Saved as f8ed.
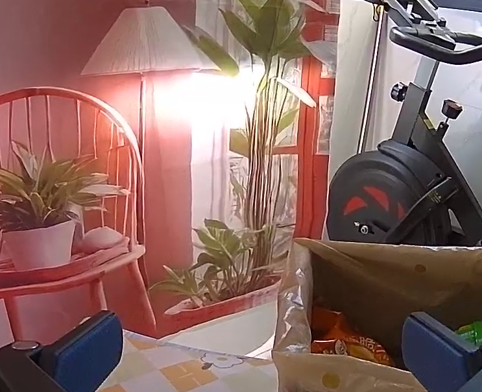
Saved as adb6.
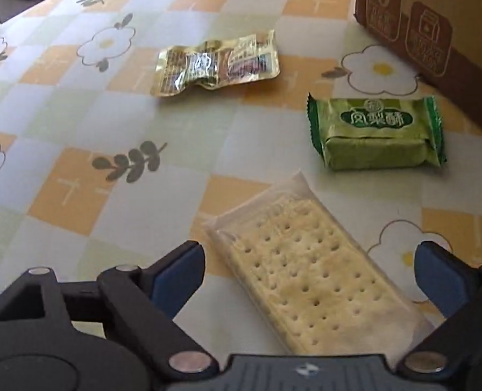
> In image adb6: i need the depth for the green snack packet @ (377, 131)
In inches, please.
7.6 inches
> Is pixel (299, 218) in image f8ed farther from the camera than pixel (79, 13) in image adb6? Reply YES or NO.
YES
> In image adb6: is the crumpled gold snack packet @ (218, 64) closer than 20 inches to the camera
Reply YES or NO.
YES
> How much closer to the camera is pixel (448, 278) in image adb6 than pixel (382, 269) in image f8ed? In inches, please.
13.5 inches
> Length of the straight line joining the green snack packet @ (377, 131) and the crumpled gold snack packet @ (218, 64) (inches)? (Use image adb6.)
5.0 inches
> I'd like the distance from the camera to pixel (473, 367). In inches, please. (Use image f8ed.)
3.7 inches
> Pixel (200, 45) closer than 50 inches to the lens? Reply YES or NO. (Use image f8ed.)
YES
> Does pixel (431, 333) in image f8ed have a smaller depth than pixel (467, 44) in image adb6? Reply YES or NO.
YES
